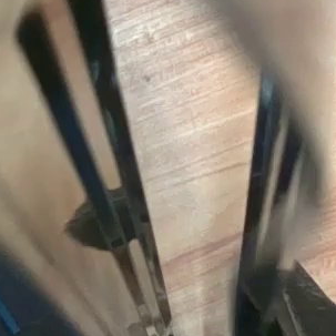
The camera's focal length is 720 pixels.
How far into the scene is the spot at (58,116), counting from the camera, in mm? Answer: The depth is 206 millimetres.
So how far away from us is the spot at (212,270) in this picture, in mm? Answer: About 240 millimetres from the camera.
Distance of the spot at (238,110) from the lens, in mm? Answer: It's about 204 millimetres away.
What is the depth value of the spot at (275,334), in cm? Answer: 9 centimetres.
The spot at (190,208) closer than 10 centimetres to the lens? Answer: no
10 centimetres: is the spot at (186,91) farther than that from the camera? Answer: yes
